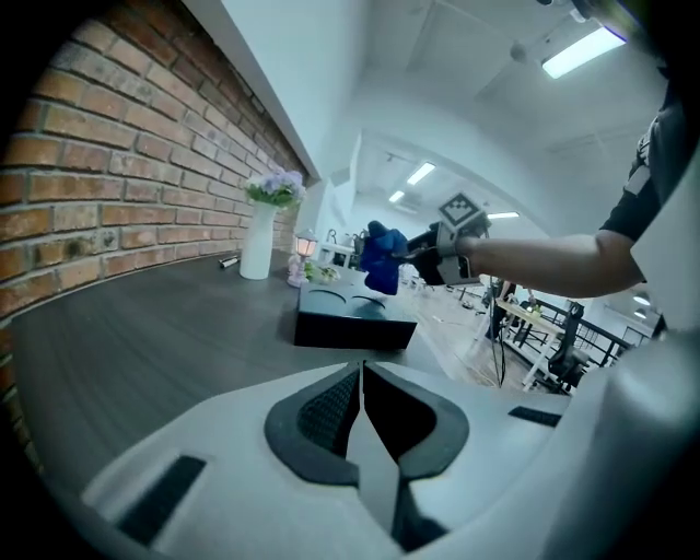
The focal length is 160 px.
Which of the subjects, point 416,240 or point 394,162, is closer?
point 416,240

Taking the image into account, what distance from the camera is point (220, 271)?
1.471 ft

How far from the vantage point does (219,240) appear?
1.937ft

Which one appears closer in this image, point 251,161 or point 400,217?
point 251,161

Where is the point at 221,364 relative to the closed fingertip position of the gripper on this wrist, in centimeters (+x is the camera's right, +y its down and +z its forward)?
(-18.8, 6.1, 6.4)

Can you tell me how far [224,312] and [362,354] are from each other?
28.6 cm

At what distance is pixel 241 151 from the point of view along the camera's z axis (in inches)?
20.46

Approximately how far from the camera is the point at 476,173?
148.8cm

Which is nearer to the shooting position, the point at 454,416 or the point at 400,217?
the point at 454,416

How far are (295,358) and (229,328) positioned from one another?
0.133 metres

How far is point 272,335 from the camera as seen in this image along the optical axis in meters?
0.273

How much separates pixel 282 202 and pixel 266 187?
67mm

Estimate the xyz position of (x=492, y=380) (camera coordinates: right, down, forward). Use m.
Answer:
(1.586, 1.148, 1.394)

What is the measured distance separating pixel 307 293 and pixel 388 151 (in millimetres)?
4000

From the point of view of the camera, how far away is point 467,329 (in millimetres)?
2742

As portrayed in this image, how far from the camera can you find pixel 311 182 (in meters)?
1.436

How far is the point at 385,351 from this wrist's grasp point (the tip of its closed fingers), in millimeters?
238

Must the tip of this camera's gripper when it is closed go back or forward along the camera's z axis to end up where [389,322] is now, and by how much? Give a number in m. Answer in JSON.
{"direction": "forward", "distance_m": 0.202}

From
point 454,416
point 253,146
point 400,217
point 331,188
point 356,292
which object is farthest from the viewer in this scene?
point 400,217

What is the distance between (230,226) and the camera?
637 millimetres

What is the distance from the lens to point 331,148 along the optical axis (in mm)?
1342

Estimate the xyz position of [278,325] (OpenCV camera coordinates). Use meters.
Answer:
(-0.151, 0.090, 0.306)

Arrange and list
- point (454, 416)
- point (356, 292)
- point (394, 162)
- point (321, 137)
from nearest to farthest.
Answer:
point (454, 416) → point (356, 292) → point (321, 137) → point (394, 162)

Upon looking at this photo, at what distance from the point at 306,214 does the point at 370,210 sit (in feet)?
12.029

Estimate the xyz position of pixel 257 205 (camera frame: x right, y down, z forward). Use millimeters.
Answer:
(-288, -224, 427)

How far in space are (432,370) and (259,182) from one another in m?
0.622

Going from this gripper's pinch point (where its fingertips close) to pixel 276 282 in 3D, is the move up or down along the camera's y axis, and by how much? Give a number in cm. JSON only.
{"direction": "up", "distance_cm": 4.5}
